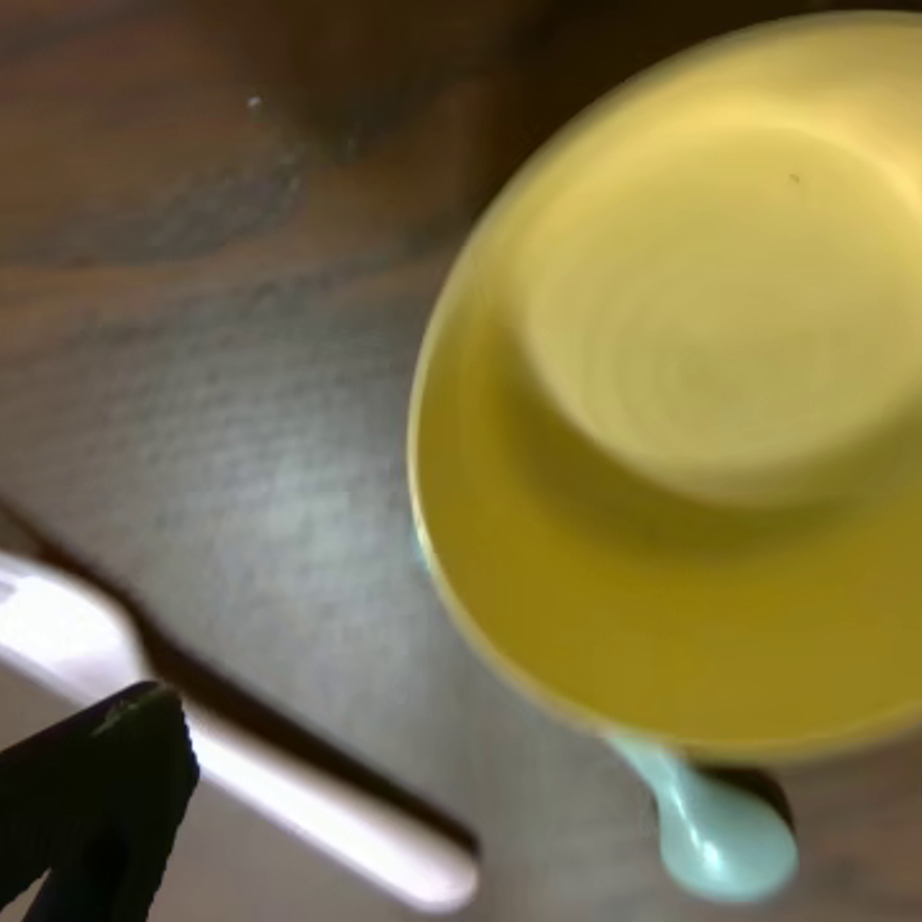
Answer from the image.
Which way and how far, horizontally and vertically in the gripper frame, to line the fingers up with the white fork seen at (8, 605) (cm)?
To center the white fork seen at (8, 605) on the tool axis, the gripper moves 11.2 centimeters to the left and 2.8 centimeters down.
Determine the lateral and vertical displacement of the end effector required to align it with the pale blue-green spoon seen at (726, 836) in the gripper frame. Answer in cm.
Move 4.6 centimeters to the right and 10.8 centimeters down.
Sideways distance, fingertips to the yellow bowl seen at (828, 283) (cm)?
I'd say 5.3 centimeters to the right.
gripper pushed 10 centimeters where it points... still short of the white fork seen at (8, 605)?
no
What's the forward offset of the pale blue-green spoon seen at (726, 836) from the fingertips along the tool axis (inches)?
3.3 inches more.
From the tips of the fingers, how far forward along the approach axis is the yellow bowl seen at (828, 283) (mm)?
Still 86 millimeters.
